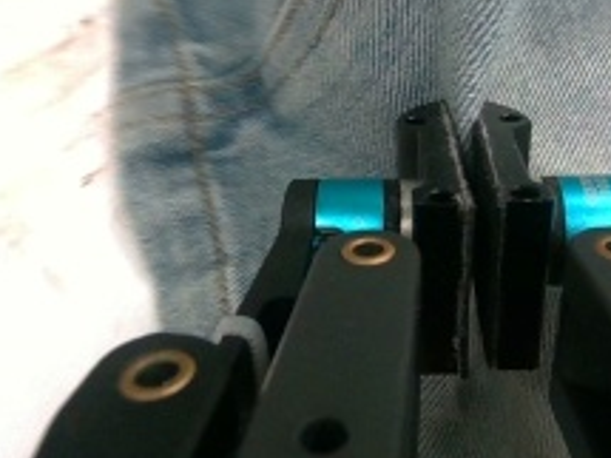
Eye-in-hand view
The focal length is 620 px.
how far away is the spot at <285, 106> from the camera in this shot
0.13 meters.

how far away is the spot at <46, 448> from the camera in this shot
0.06 meters.

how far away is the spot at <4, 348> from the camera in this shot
0.12 meters.

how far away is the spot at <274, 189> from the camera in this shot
0.12 meters.

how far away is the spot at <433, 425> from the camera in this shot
0.10 meters.

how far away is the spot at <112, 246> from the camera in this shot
0.13 meters.

